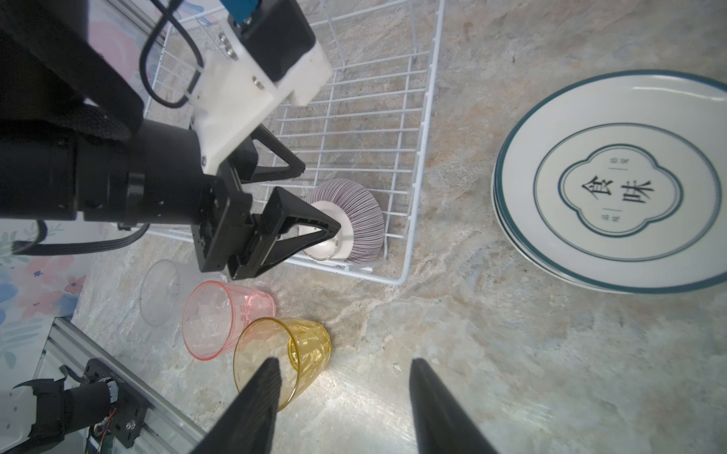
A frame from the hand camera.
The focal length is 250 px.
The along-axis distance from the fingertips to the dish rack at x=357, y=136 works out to 328 millimeters.
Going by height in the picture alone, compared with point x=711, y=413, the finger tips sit higher.
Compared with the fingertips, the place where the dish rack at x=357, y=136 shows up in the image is higher.
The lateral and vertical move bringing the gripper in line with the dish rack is 23 millimeters right and 30 millimeters up.
